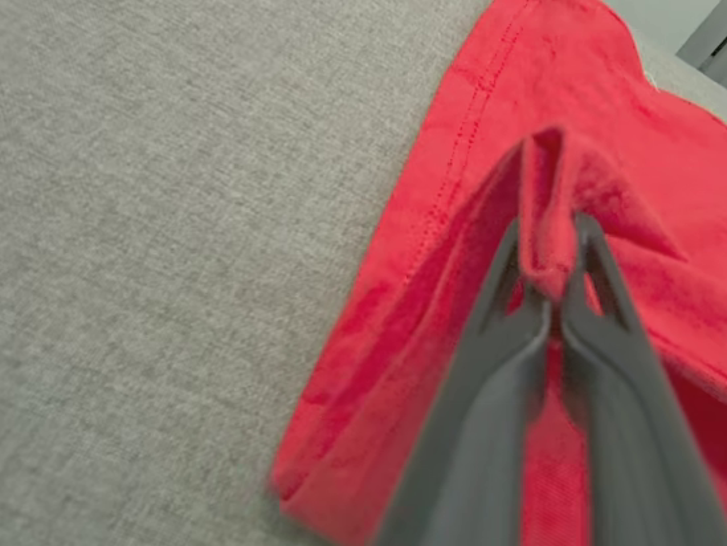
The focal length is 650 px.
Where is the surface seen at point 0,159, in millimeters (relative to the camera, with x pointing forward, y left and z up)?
(155, 74, 24)

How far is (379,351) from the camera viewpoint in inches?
5.78

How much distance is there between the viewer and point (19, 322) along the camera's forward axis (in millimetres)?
139

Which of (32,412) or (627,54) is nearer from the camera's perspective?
(32,412)

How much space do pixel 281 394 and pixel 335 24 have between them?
0.129m

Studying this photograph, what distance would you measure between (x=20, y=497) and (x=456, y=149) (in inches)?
5.16

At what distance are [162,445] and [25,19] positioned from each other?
114 mm

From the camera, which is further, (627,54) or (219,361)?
(627,54)

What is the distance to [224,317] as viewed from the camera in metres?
0.151

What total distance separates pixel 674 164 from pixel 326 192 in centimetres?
13.8

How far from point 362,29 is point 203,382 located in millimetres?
132

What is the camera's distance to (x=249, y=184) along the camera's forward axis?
0.171 meters

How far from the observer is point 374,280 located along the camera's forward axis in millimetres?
161

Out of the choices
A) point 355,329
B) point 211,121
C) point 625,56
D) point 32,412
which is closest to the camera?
point 32,412

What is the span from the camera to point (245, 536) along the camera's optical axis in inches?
5.16

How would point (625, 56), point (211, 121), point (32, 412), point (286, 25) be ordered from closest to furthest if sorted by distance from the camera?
point (32, 412)
point (211, 121)
point (286, 25)
point (625, 56)

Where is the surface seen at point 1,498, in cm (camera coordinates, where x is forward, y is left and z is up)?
(12.4, 5.7, -3.6)

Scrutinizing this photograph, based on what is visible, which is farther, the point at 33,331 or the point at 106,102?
the point at 106,102

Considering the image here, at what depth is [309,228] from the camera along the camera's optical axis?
0.169 m

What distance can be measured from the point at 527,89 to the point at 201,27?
0.108 meters

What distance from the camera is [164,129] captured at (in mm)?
172

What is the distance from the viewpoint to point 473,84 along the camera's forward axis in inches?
8.51

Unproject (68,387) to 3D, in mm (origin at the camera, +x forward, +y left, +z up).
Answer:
(136, 52, -20)
